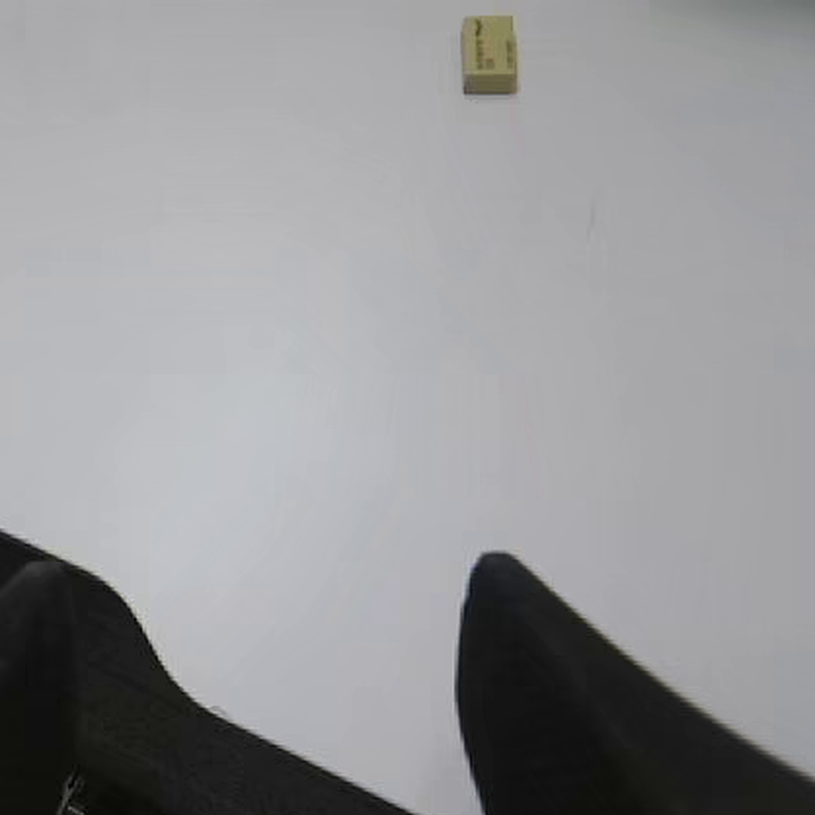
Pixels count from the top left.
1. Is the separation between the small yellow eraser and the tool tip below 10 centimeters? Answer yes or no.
No
